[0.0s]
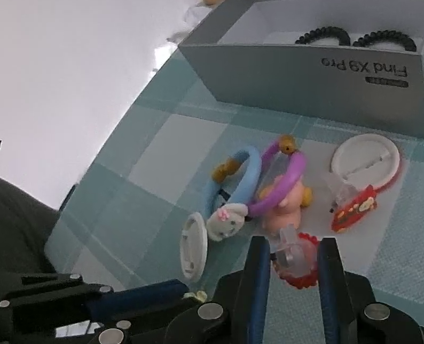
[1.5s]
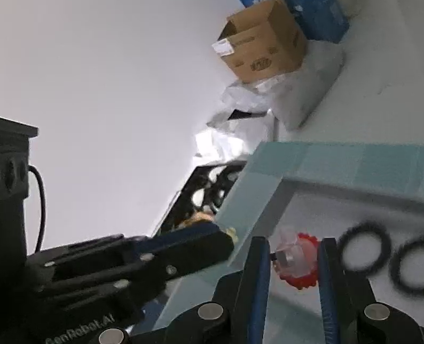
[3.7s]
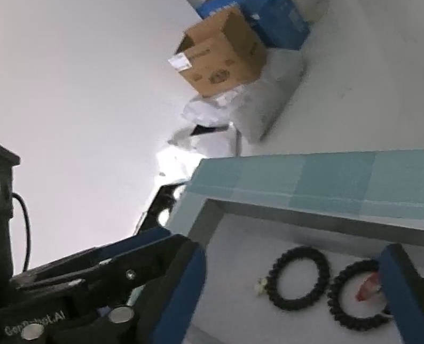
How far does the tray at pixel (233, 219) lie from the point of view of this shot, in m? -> Seen from the camera, the tray at pixel (233, 219) lies at a depth of 0.277 m.
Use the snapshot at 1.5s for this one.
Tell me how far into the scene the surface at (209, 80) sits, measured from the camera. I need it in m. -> The range from the camera to the surface at (209, 80) is 1.238 m.
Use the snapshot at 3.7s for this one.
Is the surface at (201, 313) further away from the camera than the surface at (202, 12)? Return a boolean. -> False
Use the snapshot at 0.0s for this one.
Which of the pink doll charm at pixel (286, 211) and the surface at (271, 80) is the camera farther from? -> Of the pink doll charm at pixel (286, 211) and the surface at (271, 80), the one sitting further away is the surface at (271, 80).
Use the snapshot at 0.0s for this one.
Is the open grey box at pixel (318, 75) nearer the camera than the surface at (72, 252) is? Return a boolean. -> True
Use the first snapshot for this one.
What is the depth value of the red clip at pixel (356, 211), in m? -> The image puts the red clip at pixel (356, 211) at a depth of 0.152 m.
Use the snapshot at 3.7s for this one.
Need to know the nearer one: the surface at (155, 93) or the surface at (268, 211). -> The nearer to the camera, of the surface at (155, 93) and the surface at (268, 211), is the surface at (268, 211).
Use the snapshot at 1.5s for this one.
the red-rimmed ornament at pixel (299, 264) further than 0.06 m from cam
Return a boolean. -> True
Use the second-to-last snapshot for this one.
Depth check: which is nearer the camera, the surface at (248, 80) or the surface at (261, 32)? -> In the comparison between the surface at (248, 80) and the surface at (261, 32), the closer to the camera is the surface at (261, 32).
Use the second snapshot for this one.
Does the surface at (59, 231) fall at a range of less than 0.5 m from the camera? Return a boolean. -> False
